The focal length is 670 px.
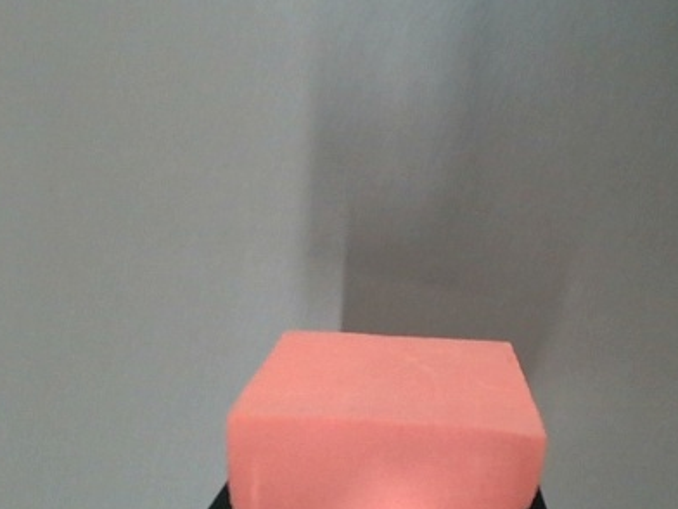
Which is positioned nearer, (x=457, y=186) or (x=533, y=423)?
(x=533, y=423)

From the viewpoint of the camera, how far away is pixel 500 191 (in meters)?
0.220

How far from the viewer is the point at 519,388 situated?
14.8 centimetres

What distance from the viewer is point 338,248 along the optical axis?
232 mm

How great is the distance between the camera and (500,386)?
15.0cm

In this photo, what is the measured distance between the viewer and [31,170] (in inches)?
9.88

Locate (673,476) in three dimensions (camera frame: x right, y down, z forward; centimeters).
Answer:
(11.5, 7.7, 21.7)

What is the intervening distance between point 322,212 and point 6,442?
0.147m

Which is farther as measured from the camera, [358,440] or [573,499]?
[573,499]

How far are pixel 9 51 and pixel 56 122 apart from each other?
29 mm

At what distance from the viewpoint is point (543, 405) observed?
22.3cm

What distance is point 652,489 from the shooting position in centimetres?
21.8

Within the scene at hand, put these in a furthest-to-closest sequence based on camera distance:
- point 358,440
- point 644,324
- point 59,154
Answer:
point 59,154 > point 644,324 > point 358,440

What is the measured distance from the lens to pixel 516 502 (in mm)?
128

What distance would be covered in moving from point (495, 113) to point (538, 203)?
3.3 centimetres

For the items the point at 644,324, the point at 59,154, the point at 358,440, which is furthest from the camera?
the point at 59,154

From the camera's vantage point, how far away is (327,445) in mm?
127

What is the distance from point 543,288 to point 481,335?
0.026 metres

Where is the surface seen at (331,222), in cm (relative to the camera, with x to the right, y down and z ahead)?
(-0.2, -1.1, 23.2)

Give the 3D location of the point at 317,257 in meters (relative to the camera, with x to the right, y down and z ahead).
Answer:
(-0.007, 0.001, 0.234)

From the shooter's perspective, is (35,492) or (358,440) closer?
(358,440)

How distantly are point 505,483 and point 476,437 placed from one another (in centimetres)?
1.1

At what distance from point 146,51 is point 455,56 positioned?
0.105 metres
